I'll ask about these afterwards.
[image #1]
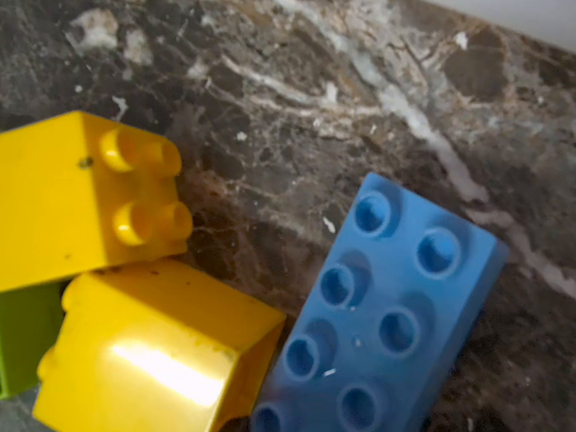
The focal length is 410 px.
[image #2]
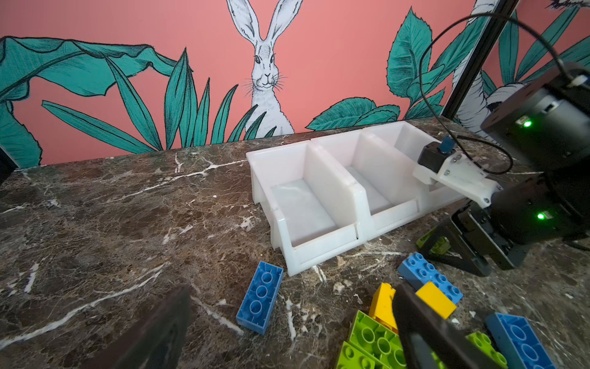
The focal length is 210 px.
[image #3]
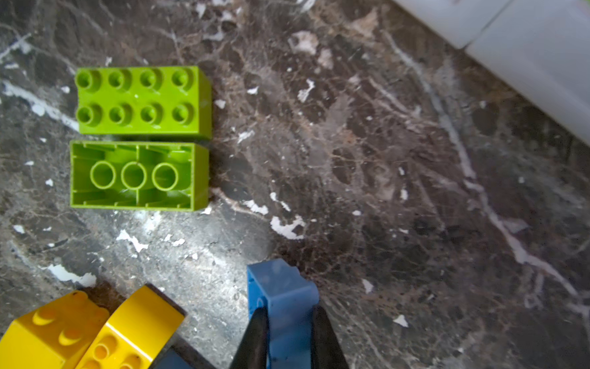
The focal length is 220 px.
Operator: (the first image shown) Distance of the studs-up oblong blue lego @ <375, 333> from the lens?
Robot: ~3 in
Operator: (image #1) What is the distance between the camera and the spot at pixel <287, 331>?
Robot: ~4 in
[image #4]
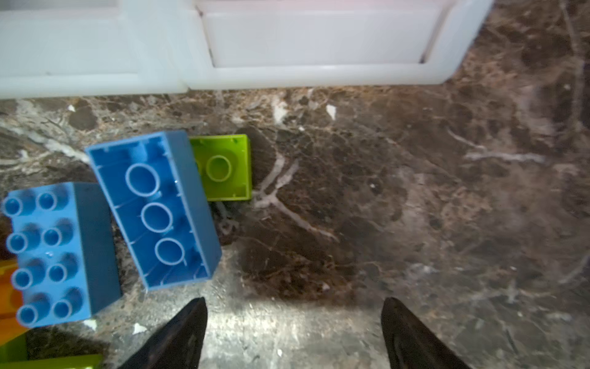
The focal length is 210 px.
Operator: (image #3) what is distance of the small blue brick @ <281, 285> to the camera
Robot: ~4 in
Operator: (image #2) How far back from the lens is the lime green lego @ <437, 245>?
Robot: ~11 in
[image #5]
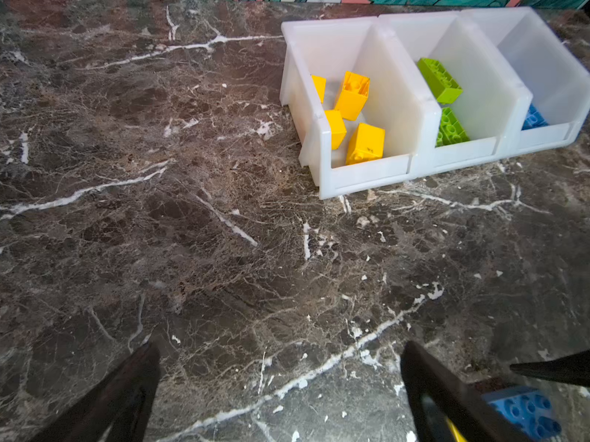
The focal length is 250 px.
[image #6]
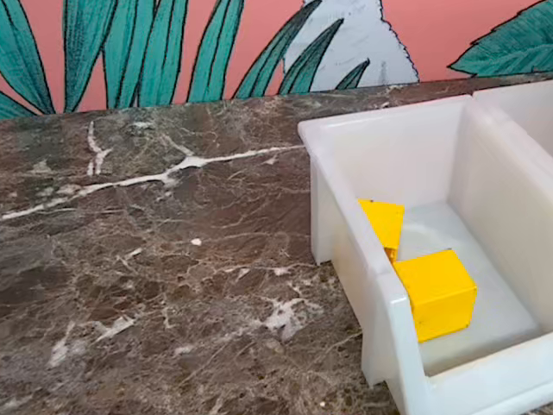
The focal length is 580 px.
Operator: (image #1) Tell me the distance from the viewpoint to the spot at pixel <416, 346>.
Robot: ~3 in
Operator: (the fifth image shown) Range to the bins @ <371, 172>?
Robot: ~11 in
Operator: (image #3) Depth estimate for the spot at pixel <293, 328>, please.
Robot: ~3 in
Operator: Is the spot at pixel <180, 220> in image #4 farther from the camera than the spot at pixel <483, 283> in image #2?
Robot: no
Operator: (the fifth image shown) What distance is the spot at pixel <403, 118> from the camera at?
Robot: ~11 in
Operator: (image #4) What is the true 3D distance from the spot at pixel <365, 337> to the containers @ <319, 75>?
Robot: ~5 in
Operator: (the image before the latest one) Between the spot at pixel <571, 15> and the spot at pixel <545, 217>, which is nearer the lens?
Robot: the spot at pixel <545, 217>
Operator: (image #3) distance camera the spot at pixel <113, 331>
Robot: ~4 in
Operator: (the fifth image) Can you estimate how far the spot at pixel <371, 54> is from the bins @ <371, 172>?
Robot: ~6 in
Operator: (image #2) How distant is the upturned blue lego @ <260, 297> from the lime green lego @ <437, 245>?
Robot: ~10 in
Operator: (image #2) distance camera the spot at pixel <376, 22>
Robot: ~20 in
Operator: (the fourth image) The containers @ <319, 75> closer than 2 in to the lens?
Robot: no
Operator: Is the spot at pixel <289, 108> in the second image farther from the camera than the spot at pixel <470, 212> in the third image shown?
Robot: yes
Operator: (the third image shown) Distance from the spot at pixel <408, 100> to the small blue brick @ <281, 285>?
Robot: ~5 in
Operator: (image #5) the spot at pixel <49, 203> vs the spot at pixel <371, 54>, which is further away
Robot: the spot at pixel <371, 54>
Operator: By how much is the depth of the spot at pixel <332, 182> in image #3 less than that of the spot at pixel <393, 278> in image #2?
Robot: 6 in
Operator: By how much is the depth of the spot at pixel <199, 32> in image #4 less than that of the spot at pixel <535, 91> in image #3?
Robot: 1 in
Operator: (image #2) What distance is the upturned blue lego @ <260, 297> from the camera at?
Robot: ~9 in
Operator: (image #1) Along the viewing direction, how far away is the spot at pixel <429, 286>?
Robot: ~3 in
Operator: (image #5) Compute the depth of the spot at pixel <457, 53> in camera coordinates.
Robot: ~13 in
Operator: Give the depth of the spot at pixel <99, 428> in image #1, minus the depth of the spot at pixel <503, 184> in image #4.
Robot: -1 in
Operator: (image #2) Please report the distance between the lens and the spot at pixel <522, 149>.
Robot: ~7 in
